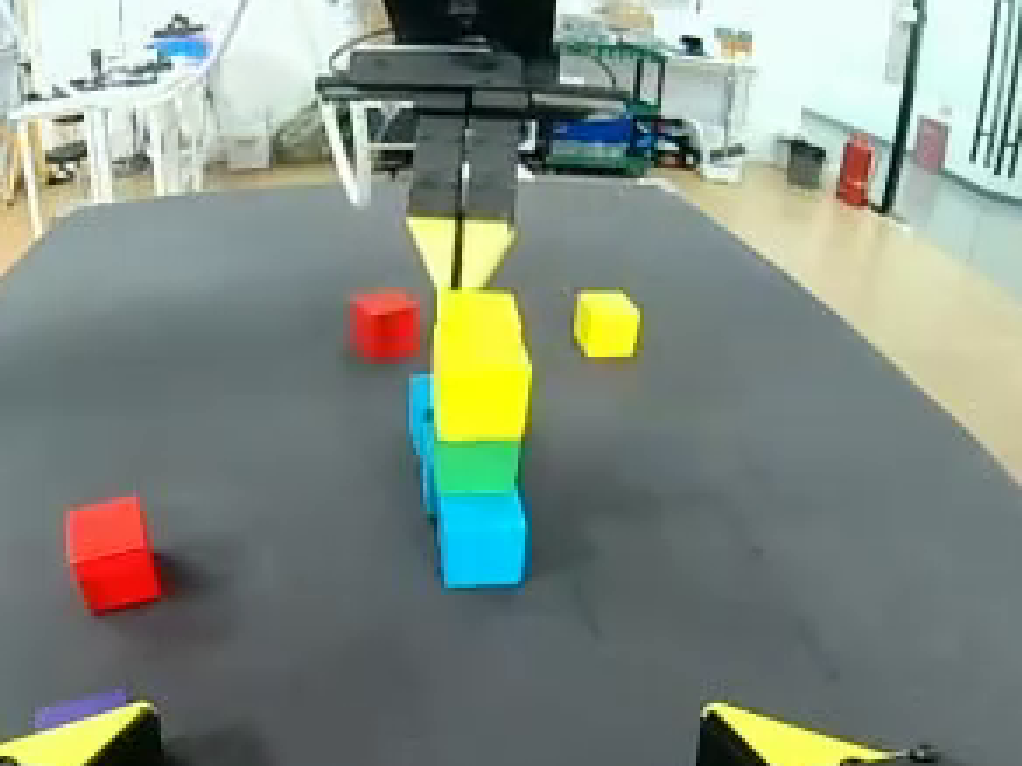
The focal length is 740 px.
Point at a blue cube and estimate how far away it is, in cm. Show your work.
Position in the image: (484, 526)
Edges: (439, 538), (526, 538)
Size in pixels = 526 − 439 = 87 px
Real size ≈ 3.2 cm
Depth = focal length × real size ÷ size in pixels = 740 × 3.2 ÷ 87 = 27.2 cm
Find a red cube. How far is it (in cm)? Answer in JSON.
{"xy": [110, 554], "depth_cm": 24.6}
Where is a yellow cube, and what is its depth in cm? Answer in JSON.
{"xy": [610, 323], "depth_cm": 43.1}
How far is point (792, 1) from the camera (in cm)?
383.2
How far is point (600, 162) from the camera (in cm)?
390.5
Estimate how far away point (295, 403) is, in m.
0.387
